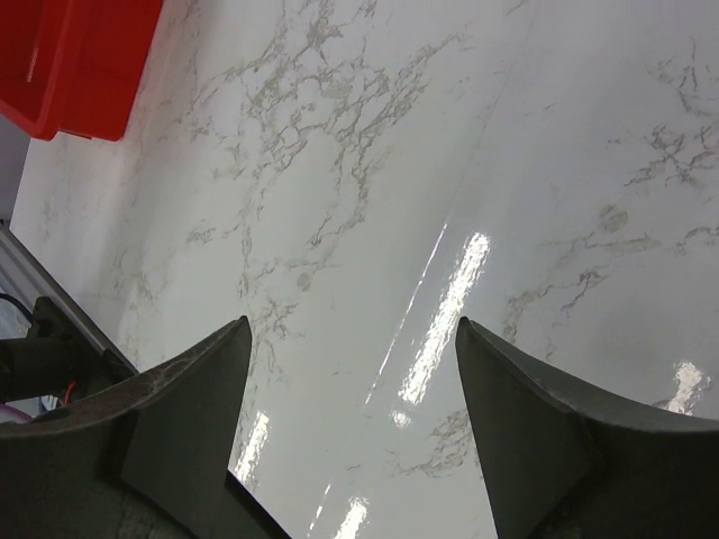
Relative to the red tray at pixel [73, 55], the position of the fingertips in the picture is lower.
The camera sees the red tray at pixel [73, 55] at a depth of 374 millimeters.
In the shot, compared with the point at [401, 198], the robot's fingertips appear lower.
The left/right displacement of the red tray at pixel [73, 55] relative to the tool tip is 240 millimeters to the left.
